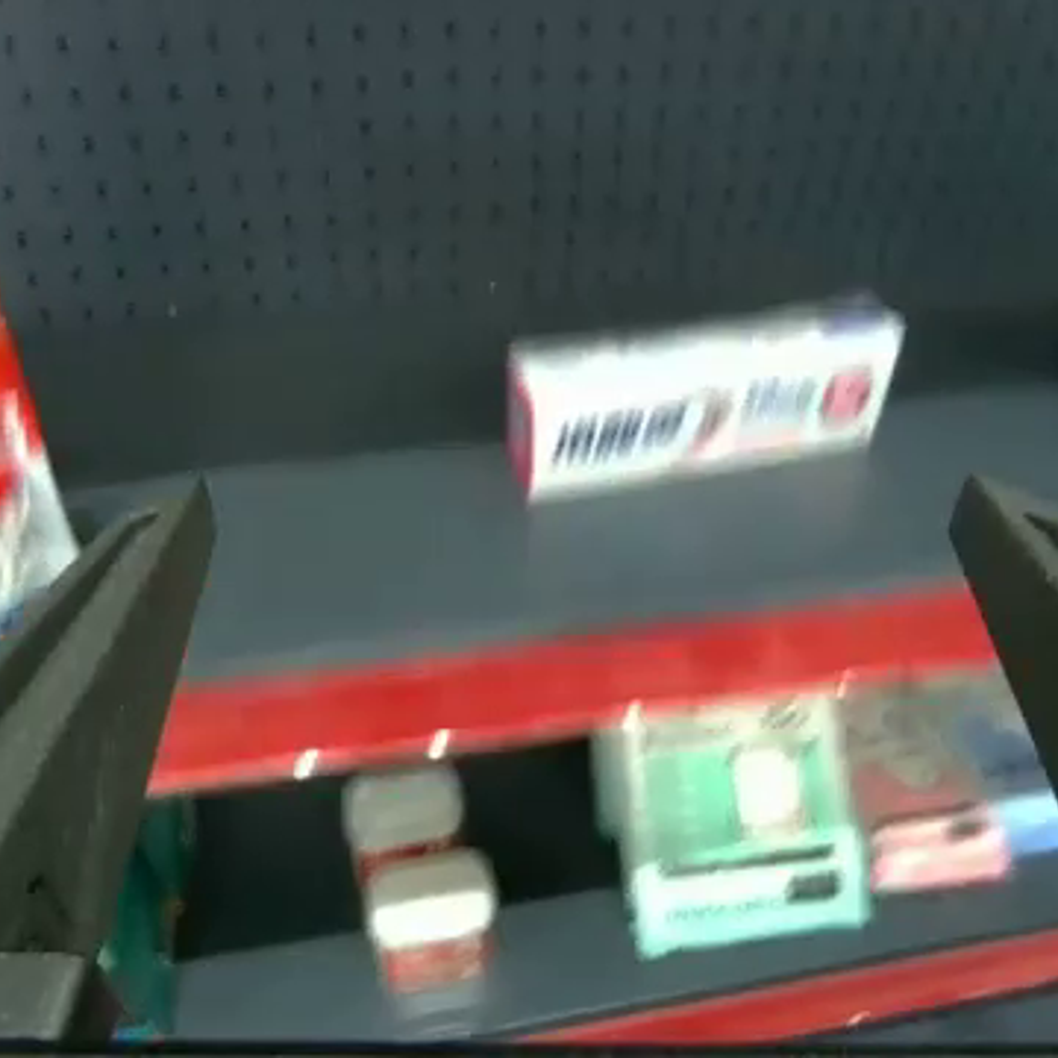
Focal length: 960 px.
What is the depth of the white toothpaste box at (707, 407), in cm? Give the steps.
Actual size ≈ 7.2 cm
Edges: (697, 323), (716, 469)
Size in pixels = √((716 - 697)² + (469 - 323)²) = 147 px
Depth = focal length · actual size / size in pixels = 960 · 7.2 / 147 = 47.0 cm
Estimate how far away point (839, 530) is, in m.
0.443
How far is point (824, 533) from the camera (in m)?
0.443
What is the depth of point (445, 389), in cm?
54.1
